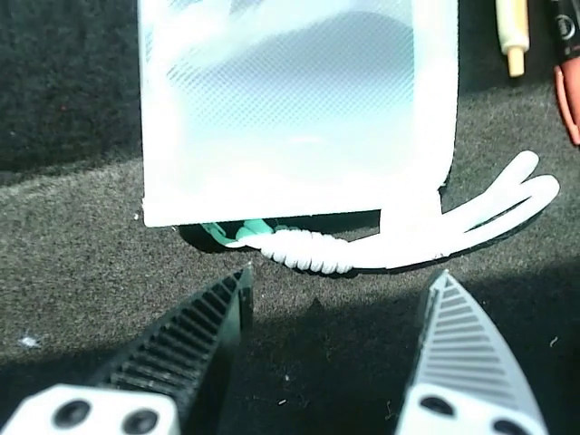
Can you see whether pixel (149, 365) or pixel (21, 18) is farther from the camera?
pixel (21, 18)
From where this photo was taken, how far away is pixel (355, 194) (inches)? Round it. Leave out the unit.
7
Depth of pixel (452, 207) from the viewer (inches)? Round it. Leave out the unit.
8
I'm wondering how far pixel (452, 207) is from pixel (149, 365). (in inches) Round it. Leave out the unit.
6
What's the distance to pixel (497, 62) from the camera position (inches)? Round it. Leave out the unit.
8
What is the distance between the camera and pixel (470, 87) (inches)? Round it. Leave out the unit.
8
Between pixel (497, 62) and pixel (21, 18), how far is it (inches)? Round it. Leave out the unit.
9
